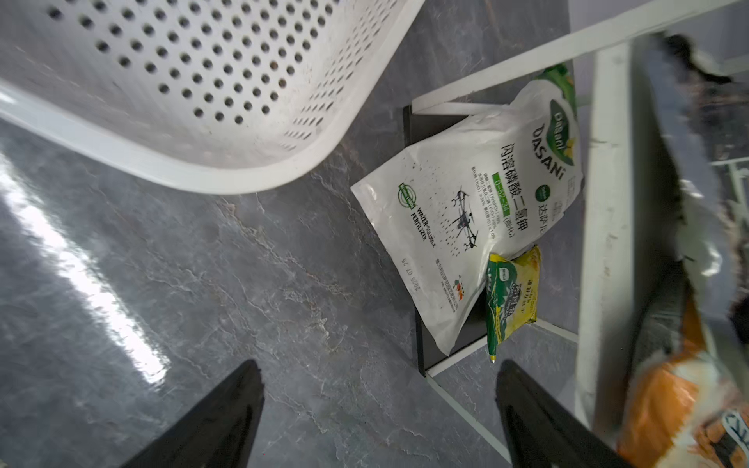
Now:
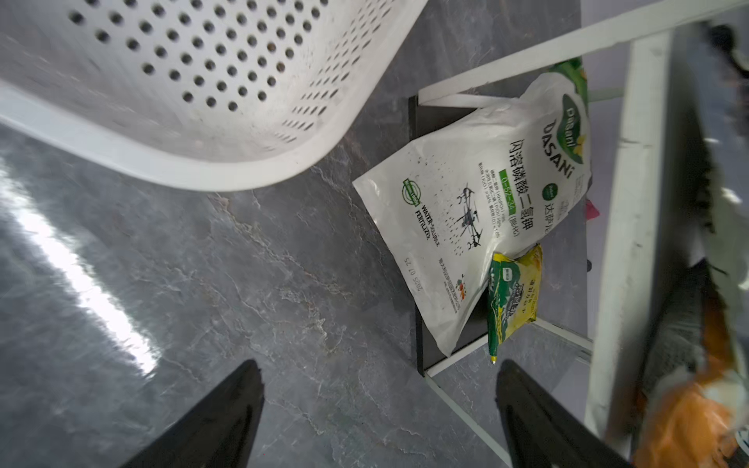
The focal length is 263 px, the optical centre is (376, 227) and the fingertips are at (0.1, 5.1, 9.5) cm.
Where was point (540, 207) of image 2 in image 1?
[534, 208]
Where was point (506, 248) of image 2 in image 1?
[502, 248]
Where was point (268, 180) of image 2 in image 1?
[270, 184]
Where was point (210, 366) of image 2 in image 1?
[218, 362]
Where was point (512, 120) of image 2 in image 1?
[502, 126]
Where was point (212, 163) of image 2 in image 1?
[219, 170]
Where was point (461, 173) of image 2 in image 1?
[455, 177]
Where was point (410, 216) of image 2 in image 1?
[406, 219]
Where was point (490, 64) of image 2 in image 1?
[475, 75]
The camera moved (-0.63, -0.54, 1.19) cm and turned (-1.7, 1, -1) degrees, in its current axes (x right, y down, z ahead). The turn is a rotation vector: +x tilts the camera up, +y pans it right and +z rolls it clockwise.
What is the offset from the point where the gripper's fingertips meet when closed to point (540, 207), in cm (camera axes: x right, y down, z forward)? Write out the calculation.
Match in image 1: (534, 208)
Lens distortion: small, but non-square pixels can throw off triangulation
Depth ≈ 27.9 cm
Right of the camera ≈ 17.5 cm
Down from the camera ≈ -2.0 cm
Offset = (right, down, depth) − fingertips = (17.5, -2.0, 27.9) − (0.1, 5.1, 9.5) = (17.4, -7.1, 18.4) cm
Is that point where the fingertips would close? no
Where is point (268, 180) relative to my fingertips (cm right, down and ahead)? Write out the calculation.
Match in image 1: (270, 184)
Lens distortion: small
With the camera's turn undone = (270, 184) rotated by (1.7, -1, 1) degrees = (265, 174)
Parallax in y = 174 − 180 = -6 px, too small to triangulate
Depth ≈ 12.0 cm
Right of the camera = (x − centre x) × depth ÷ focal length = (268 − 376) × 12.0 ÷ 263 = -4.9 cm
Down from the camera = (y − centre y) × depth ÷ focal length = (180 − 227) × 12.0 ÷ 263 = -2.1 cm
Offset = (right, down, depth) − fingertips = (-4.9, -2.1, 12.0) − (0.1, 5.1, 9.5) = (-5.0, -7.2, 2.5) cm
Is that point where the fingertips would close? no
